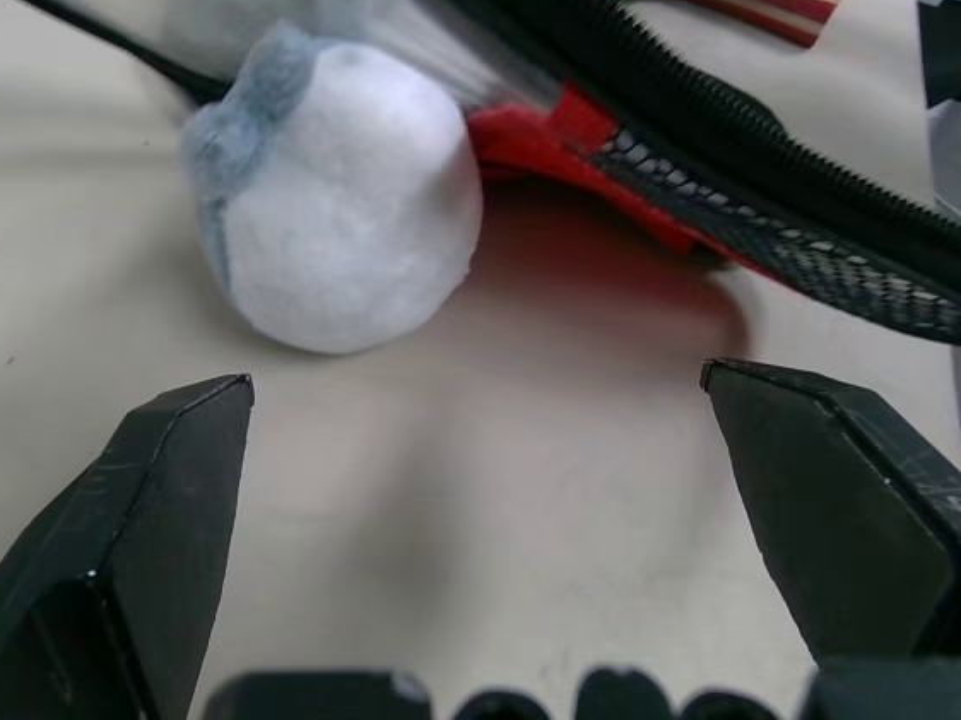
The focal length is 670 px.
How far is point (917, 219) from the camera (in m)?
0.109
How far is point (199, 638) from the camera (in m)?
0.074
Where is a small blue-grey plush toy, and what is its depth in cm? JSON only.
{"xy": [332, 165], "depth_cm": 14.1}
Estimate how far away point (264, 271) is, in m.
0.147
